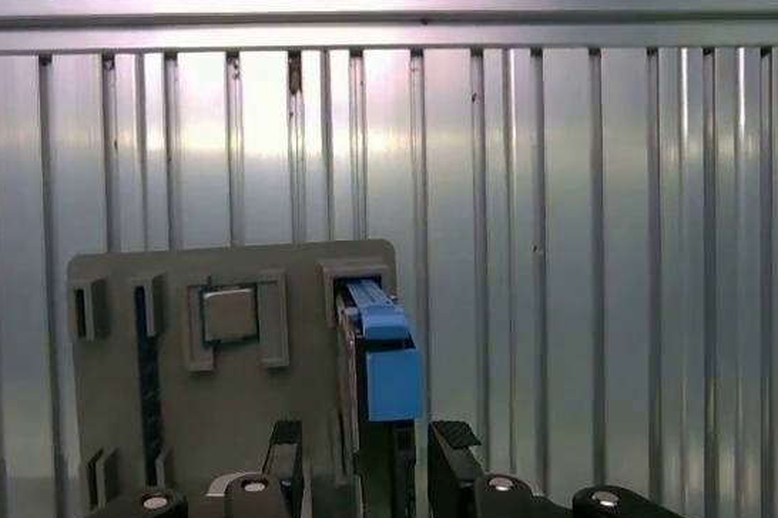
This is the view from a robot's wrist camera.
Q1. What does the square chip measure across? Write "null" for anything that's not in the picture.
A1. 3.2 centimetres

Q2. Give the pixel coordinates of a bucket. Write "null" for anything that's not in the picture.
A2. null

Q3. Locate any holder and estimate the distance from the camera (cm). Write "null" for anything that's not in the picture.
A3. 123,446, 35.7 centimetres

